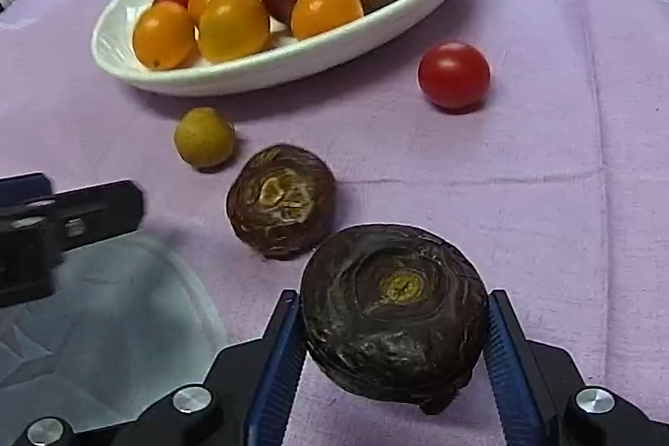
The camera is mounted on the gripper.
Measure the width of the cherry tomato at 455,72 from the image.

About 3.0cm.

width of the dark wrinkled fruit at 390,296?

About 4.3cm.

What's the as-the-crow-flies distance from the cherry tomato at 455,72 to the dark wrinkled fruit at 390,296?

About 12.4cm.

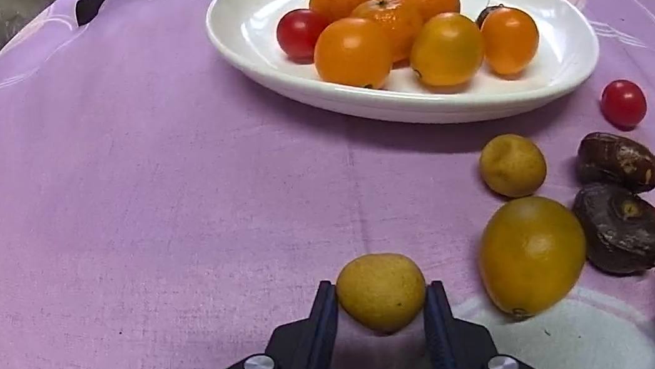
Measure the width of the small yellow fruit at 383,288 from the image.

About 2.6cm.

What's the as-the-crow-flies distance from the red tomato at 622,101 to the small yellow fruit at 383,288?

About 18.6cm.

